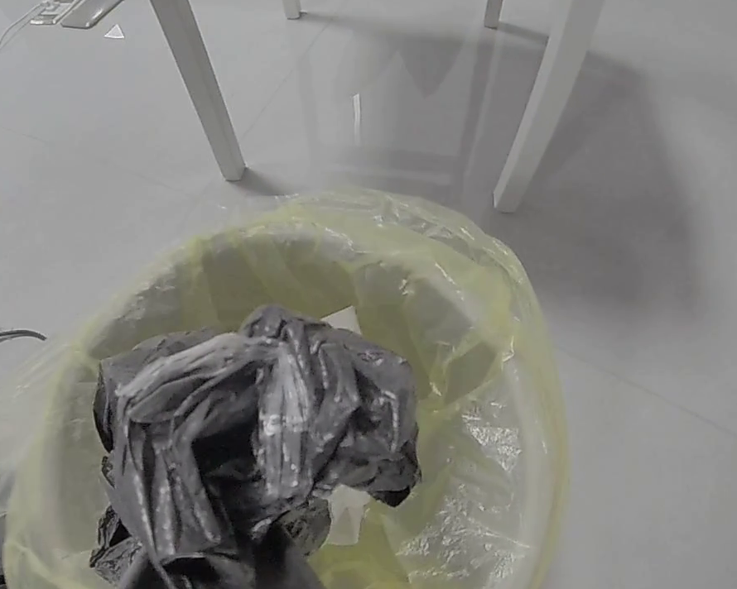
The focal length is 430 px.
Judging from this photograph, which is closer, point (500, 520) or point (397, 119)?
point (500, 520)

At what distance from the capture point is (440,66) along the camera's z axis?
2.003 feet

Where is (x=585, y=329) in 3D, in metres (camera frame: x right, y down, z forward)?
(0.227, 0.037, 0.453)

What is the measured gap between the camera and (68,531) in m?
0.140

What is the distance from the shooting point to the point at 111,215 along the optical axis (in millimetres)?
487

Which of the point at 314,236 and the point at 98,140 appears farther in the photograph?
the point at 98,140

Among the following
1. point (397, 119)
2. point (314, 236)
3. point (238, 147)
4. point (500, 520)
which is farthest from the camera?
point (397, 119)

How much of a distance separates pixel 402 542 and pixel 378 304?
4.68 inches

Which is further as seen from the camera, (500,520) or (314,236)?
(314,236)

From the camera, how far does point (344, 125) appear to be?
22.00 inches

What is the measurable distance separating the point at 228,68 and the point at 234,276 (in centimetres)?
55.2

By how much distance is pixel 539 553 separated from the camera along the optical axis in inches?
6.12

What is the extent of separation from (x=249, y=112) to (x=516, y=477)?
1.852 feet

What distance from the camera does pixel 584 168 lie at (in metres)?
0.537

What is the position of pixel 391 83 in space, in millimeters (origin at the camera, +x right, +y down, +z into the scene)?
(46, -299, 593)

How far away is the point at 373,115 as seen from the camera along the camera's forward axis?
1.858 feet

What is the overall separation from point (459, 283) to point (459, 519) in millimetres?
105

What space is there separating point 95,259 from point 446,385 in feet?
1.500

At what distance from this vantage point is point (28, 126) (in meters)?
0.563

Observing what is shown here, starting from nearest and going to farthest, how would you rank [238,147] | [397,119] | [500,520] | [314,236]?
[500,520] < [314,236] < [238,147] < [397,119]

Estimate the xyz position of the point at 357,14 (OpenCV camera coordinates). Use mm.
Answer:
(9, -475, 669)

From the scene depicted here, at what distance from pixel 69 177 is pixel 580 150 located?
2.346 feet

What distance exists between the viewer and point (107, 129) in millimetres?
554
